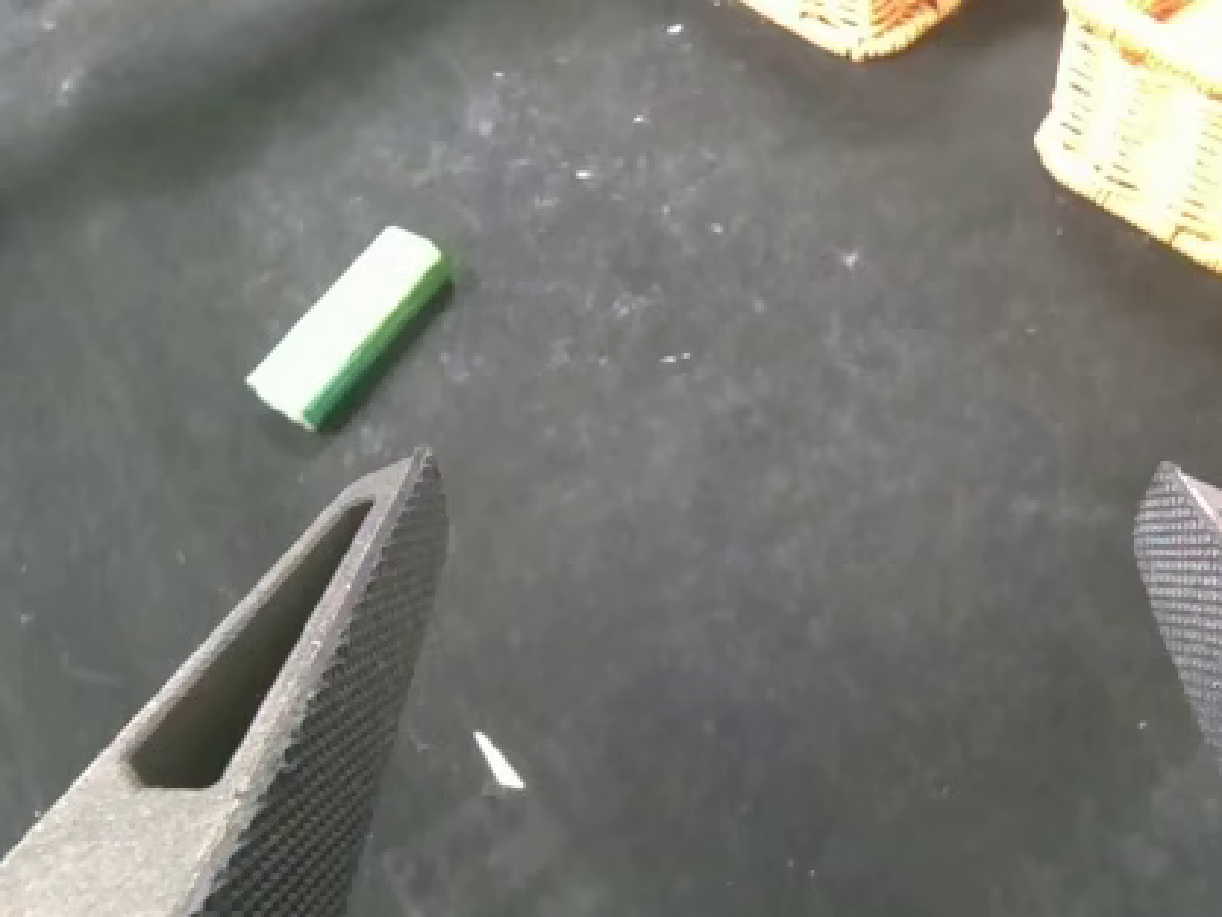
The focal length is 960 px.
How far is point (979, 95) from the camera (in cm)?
36.5
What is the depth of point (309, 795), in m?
0.091
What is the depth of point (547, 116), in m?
0.402
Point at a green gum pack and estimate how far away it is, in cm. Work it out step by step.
Pixel: (351, 330)
Endpoints: (279, 411), (432, 241)
Apparent size = √((432 - 279)² + (411 - 241)²) = 229 px
Physical size ≈ 8.4 cm
Depth = focal length × physical size / apparent size = 960 × 8.4 / 229 = 35.2 cm
